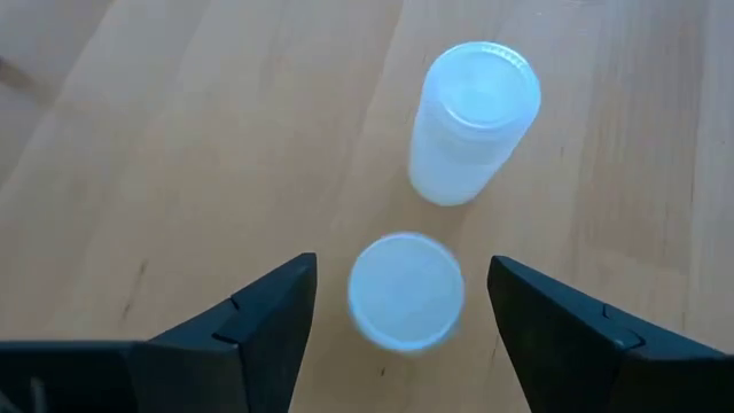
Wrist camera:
Moving the white bottle at (479, 98) which way, right or left, would make it more off-centre in the picture?
Answer:
right
If only the right half of the picture were kept, would the white bottle at (479, 98) be cropped out?
Answer:
no
